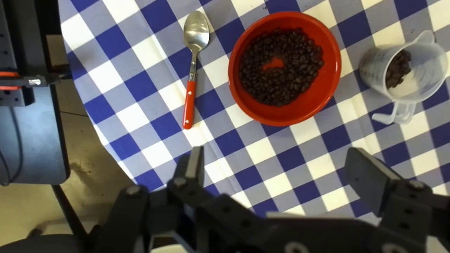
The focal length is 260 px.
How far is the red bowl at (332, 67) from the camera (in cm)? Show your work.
Actual span: about 16.3 cm
Edges: (228, 69), (341, 69)
Span in the image = 341 - 228 = 113 px
Distance from the camera = focal length * actual span / span in the image = 260 * 16.3 / 113 = 37.5 cm
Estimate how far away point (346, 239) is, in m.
0.087
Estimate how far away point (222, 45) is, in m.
0.418
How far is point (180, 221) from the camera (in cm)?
11.5
